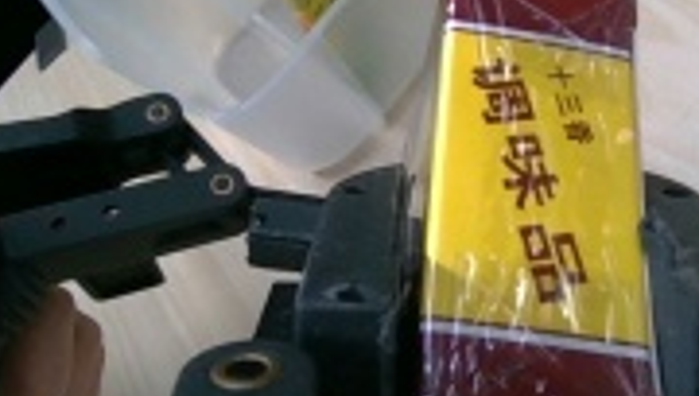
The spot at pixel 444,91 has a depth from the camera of 9.7 centimeters.
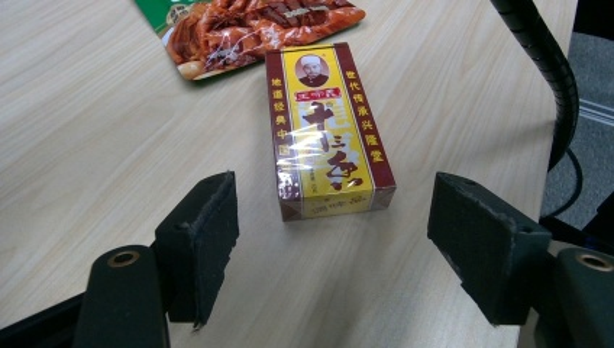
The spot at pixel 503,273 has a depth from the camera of 7.0 centimeters.
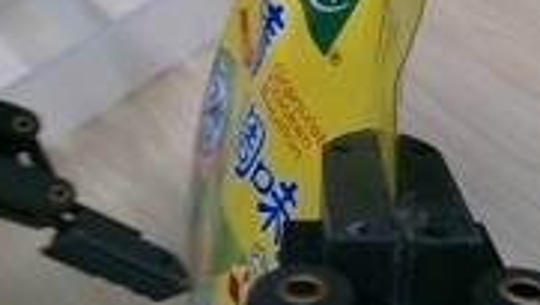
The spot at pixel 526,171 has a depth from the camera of 27.6 centimeters.
